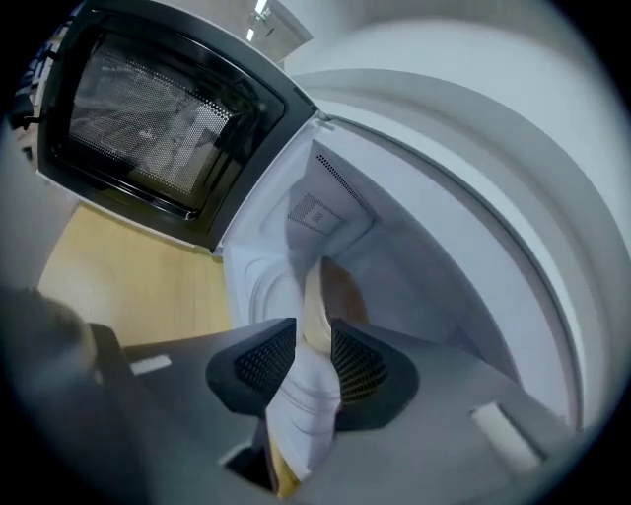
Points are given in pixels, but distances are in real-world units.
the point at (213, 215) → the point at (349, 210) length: 238 millimeters
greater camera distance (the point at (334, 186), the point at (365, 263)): The point at (365, 263)
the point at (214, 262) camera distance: 208 millimeters
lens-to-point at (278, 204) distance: 207 millimeters
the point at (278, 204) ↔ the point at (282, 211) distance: 24 millimeters
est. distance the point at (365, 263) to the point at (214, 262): 319 millimeters
